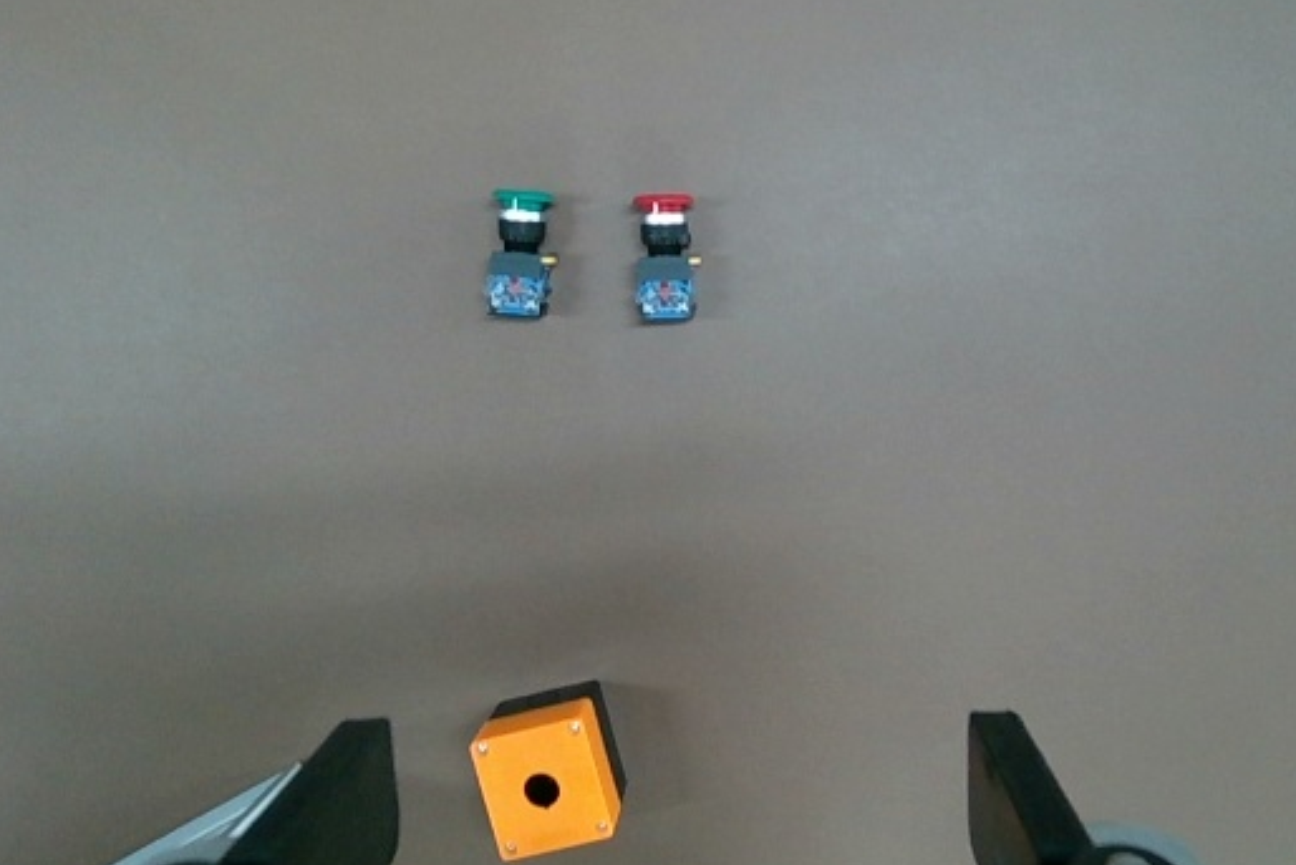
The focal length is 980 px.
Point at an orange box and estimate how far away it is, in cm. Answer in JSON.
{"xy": [548, 765], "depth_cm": 59.0}
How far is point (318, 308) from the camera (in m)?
0.634
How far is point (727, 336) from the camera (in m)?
0.633
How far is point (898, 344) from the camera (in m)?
0.632
